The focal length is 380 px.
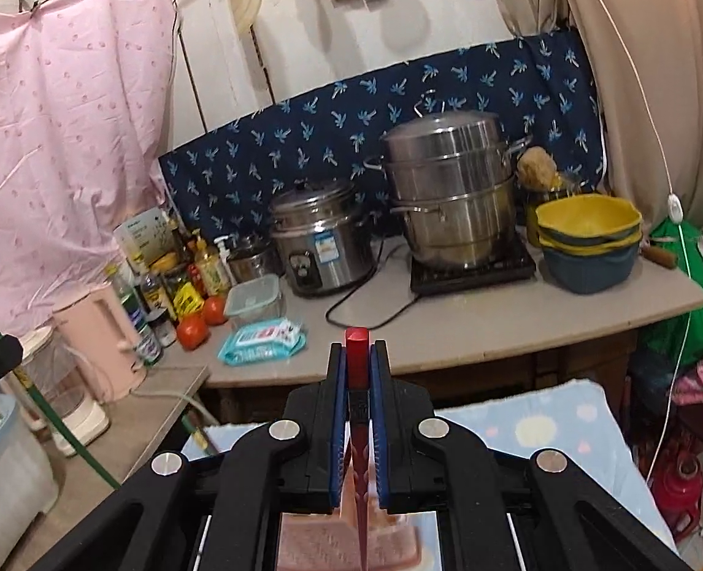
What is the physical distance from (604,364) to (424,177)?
1.955 feet

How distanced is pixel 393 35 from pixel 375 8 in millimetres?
112

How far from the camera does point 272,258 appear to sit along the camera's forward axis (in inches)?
45.87

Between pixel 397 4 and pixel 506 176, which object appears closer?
pixel 506 176

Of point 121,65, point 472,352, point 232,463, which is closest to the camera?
point 232,463

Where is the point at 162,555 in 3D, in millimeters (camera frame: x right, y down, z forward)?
(-30, 43, 44)

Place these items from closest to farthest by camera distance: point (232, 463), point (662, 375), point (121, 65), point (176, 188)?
point (232, 463), point (662, 375), point (121, 65), point (176, 188)

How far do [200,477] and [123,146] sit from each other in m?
1.252

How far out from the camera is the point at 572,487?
5.2cm

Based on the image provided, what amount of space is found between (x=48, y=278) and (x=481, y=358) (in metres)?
1.013

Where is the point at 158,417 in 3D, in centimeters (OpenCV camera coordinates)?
(-36.7, 25.7, 62.9)

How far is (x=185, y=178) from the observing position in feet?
4.002

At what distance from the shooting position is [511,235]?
810mm

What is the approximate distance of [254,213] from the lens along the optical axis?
1.262 m

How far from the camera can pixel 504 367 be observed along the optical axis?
761 mm

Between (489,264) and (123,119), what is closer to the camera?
(489,264)

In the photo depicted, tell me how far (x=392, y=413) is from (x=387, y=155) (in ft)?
2.553

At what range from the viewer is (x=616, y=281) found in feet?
2.076

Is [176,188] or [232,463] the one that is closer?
[232,463]

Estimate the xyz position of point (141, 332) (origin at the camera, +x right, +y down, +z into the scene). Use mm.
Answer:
(-534, 127, 860)

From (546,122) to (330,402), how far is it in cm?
107.4

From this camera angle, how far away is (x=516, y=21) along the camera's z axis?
34.34 inches

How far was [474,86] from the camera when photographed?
92.7 centimetres
